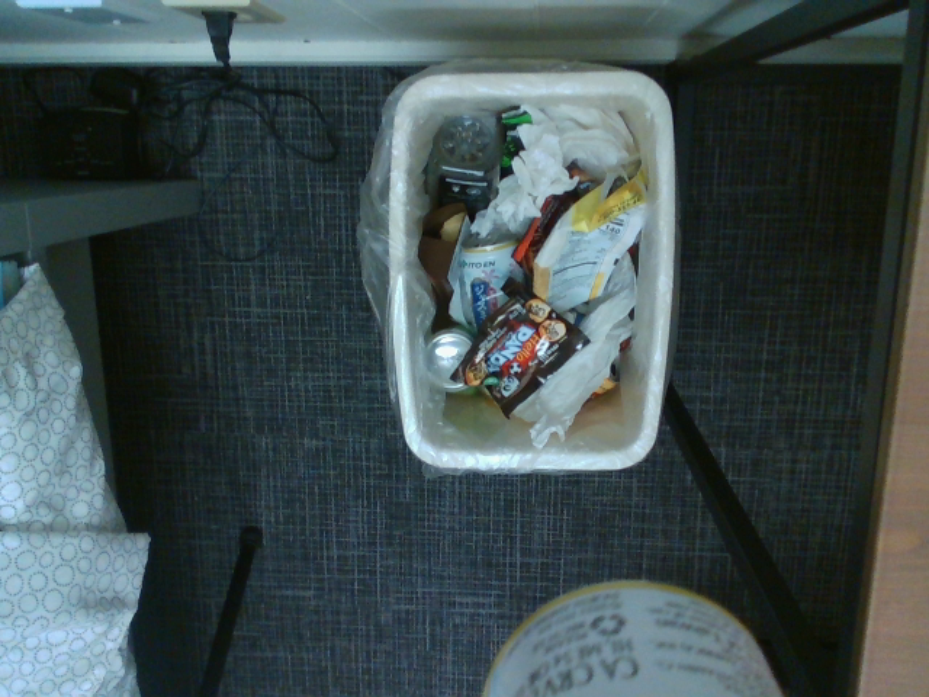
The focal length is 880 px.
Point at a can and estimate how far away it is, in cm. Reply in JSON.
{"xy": [446, 349], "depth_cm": 79.0}
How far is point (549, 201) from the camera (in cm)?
75.7
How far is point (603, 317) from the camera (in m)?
0.793
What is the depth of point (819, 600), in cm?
125.9
